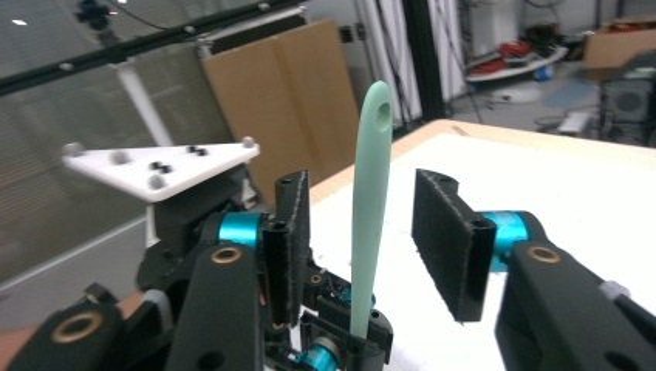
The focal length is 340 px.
| how much farther the point at x=585, y=98 is than the point at x=390, y=50 | 2.6 ft |
| farthest of the point at x=430, y=130 and the point at x=435, y=54 | the point at x=435, y=54 |
| lens-to-point at x=54, y=163 distance | 6.6 ft |
| sensor-to-point at x=44, y=189 distance | 6.6 ft |
